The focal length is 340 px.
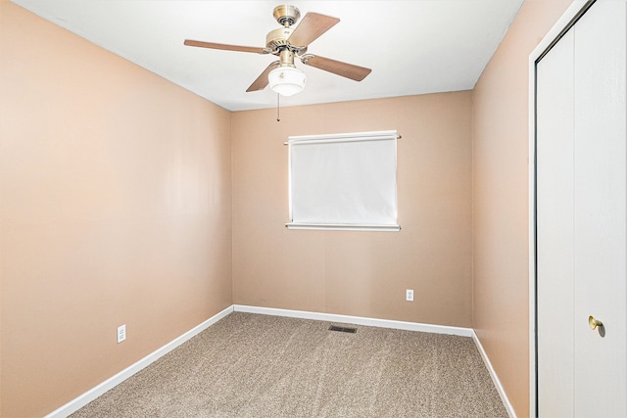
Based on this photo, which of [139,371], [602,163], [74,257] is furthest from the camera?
[139,371]

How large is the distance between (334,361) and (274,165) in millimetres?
2200

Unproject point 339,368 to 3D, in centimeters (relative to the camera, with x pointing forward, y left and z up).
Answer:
(274, -21, -130)

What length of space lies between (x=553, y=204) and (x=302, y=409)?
1.90 meters

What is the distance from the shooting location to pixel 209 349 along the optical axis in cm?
309

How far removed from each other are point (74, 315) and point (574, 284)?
2761 millimetres

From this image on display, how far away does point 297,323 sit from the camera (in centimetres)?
373

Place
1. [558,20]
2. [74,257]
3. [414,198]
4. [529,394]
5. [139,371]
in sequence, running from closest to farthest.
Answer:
[558,20] → [529,394] → [74,257] → [139,371] → [414,198]

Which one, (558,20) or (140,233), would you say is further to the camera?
(140,233)

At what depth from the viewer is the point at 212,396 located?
236 centimetres

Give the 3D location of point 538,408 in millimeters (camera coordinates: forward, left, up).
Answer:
(1711, -1141, -1014)

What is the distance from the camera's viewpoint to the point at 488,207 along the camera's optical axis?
8.82 feet

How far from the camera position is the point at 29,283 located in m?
1.94

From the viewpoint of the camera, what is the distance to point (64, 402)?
2.13m

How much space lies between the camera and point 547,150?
1.58 metres

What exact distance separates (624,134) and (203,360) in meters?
3.06

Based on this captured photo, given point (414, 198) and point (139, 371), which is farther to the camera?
point (414, 198)

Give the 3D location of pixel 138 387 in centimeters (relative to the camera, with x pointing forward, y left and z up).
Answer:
(248, 128, -131)

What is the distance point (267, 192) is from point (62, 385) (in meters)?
2.51

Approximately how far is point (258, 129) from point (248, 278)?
179 cm

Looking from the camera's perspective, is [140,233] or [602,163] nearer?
[602,163]

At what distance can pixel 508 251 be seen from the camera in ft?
7.05

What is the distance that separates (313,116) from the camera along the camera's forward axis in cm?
380
